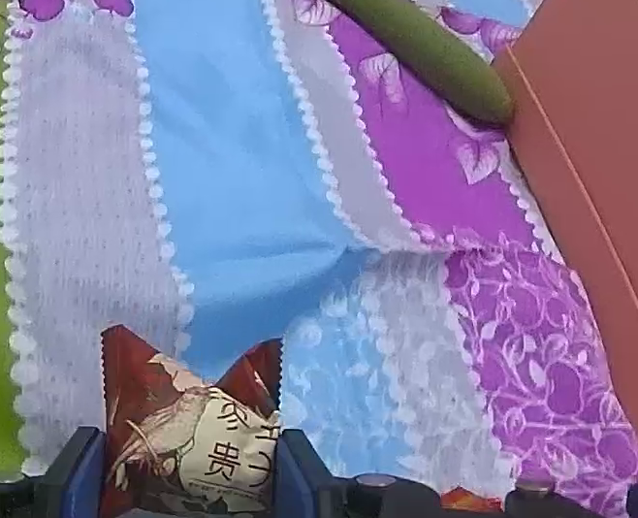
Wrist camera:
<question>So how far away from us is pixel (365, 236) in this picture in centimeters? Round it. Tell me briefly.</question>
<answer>Looking through the camera, pixel (365, 236) is about 29 cm away.</answer>
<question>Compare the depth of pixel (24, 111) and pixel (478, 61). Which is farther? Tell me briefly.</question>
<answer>In this photo, of pixel (24, 111) and pixel (478, 61), the more distant one is pixel (478, 61).</answer>
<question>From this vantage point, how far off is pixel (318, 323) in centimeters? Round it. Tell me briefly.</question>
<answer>From the lens, pixel (318, 323) is about 26 cm away.</answer>
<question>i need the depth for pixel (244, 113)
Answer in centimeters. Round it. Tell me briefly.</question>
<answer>Pixel (244, 113) lies at roughly 31 cm from the camera.</answer>
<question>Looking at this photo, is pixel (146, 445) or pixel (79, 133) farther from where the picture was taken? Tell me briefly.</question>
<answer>Comparing pixel (79, 133) and pixel (146, 445), the more distant object is pixel (79, 133).</answer>
